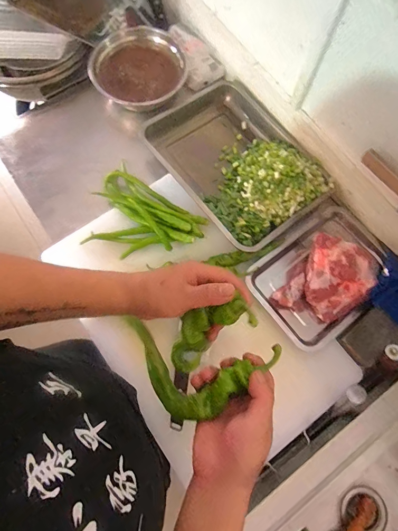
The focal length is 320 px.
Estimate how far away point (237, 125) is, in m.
0.711
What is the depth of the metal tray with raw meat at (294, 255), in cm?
67.1
